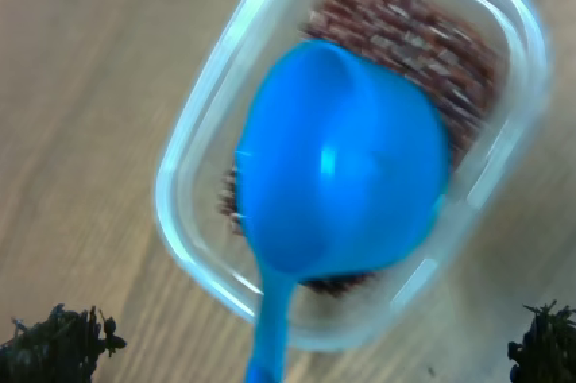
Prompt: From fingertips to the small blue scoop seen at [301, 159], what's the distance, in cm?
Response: 10.3 cm

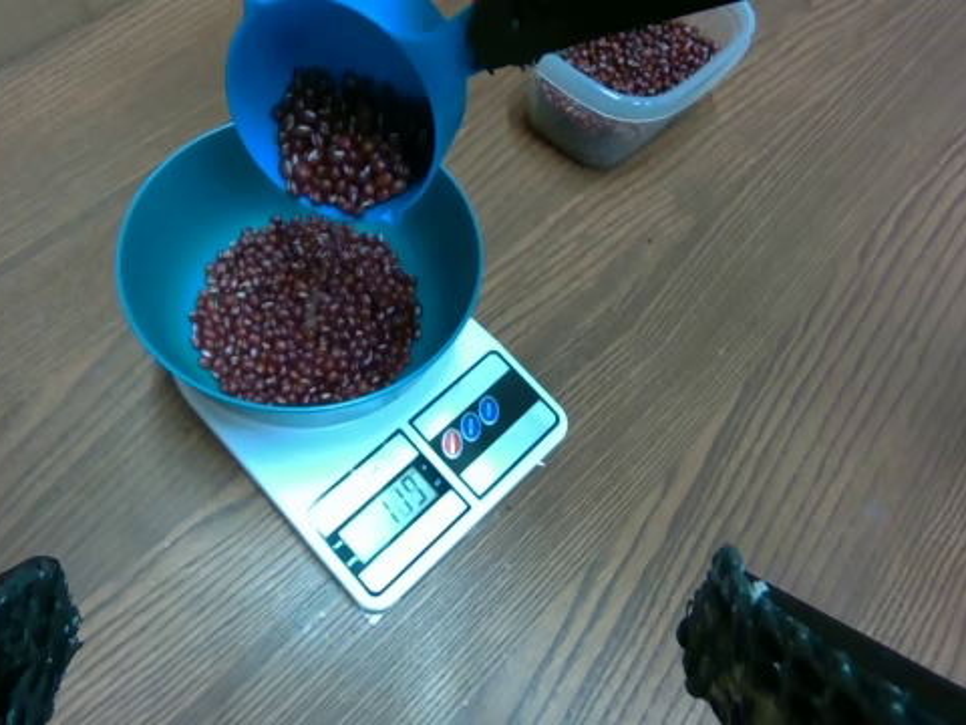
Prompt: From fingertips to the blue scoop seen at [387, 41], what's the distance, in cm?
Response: 18.7 cm

